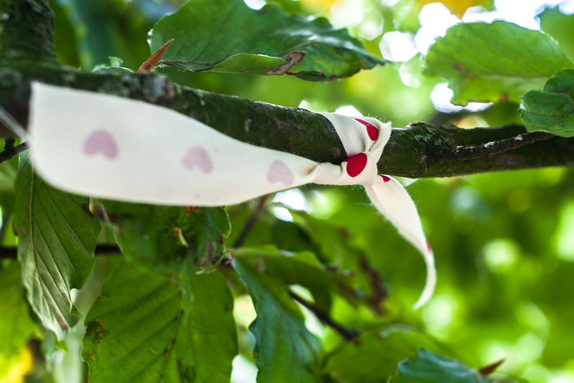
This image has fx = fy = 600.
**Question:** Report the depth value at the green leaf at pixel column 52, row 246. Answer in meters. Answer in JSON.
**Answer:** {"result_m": 0.247}

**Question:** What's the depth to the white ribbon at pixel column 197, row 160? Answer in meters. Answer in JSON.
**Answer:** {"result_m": 0.189}

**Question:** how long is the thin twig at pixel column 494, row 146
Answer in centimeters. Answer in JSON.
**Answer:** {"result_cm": 4.3}

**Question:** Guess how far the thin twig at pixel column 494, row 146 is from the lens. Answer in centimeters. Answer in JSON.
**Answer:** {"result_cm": 22.4}

